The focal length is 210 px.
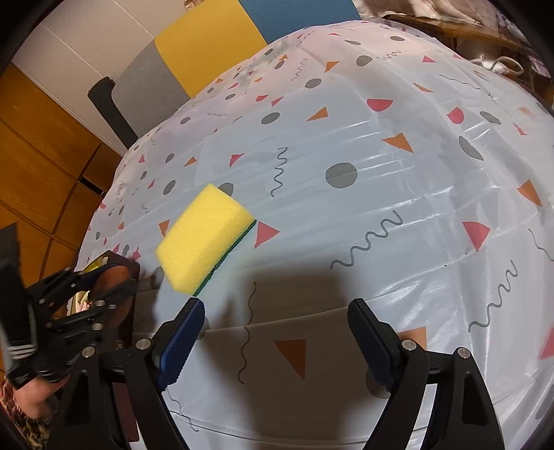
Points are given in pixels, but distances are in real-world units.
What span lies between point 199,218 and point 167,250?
2.00 inches

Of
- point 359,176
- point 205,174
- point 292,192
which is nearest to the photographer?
point 359,176

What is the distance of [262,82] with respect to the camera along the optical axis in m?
0.387

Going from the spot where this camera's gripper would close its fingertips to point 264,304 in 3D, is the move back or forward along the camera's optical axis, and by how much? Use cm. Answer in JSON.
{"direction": "forward", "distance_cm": 3.7}

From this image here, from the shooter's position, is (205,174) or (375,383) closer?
(375,383)

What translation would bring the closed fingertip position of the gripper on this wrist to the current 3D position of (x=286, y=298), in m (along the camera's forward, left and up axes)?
(0.032, -0.007, -0.008)

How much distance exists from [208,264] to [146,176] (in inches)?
16.98

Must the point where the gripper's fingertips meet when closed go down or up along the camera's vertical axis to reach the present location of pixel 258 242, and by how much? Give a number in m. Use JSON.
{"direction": "up", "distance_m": 0.036}

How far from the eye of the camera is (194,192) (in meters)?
0.276

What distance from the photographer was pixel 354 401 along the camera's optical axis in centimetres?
10.6

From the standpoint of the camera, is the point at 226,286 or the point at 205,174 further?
the point at 205,174

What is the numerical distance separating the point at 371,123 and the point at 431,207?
4.81 inches

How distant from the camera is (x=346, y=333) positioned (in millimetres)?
131

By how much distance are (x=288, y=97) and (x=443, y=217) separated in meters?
0.292

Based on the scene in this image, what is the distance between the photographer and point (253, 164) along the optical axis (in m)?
0.248

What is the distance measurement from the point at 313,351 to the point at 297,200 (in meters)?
0.132

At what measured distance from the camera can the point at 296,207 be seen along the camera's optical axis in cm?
19.4

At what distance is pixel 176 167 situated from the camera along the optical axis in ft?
1.166

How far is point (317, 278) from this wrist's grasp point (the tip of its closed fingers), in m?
0.043

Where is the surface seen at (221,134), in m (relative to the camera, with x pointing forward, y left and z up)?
(0.329, 0.095, 0.188)

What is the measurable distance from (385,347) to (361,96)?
28.2cm

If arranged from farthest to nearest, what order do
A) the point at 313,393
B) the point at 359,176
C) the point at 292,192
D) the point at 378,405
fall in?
1. the point at 292,192
2. the point at 359,176
3. the point at 313,393
4. the point at 378,405

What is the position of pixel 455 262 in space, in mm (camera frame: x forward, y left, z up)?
(112, -128, -14)

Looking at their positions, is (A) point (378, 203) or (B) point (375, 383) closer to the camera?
(B) point (375, 383)

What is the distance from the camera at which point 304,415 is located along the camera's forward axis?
113mm

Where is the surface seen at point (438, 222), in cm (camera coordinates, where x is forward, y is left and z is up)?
(12.9, -12.5, 1.5)

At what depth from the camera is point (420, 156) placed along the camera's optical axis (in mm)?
153
